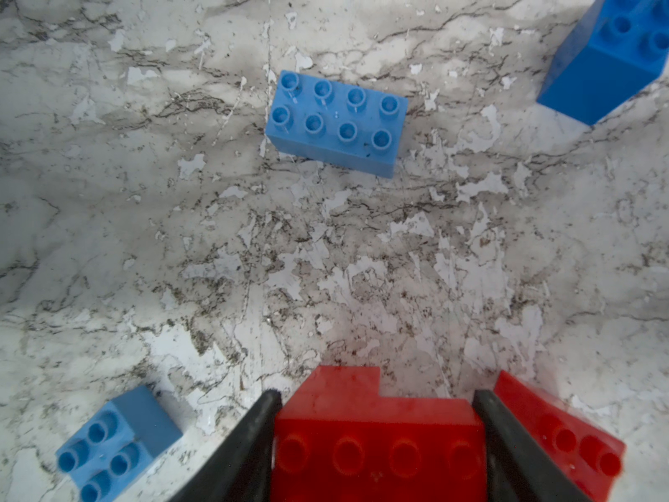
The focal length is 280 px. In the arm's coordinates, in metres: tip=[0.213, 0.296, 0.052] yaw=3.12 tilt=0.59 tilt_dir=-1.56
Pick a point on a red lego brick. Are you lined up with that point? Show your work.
Red lego brick: pixel (379, 439)
Spot straight below the gripper: (372, 410)
Offset right in the image ≈ 0.003 m
Offset up in the image ≈ -0.001 m
Image right, in the arm's axes = (cos(yaw), sin(yaw)) = (cos(3.12), sin(3.12)) = (-1.000, 0.022)
Image up, in the arm's axes = (-sin(yaw), cos(yaw)) = (-0.022, -1.000)
Move = offset right × image right + offset up × image up = 0.003 × (-1.000, 0.022) + (-0.001) × (-0.022, -1.000) = (-0.003, 0.001) m
Goal = tip + move = (0.213, 0.296) + (-0.003, 0.001) = (0.210, 0.297) m
Length of the move = √((-0.003)² + 0.001²) = 0.003 m
Lined up (within 0.02 m)? 0.003 < 0.02, so yes
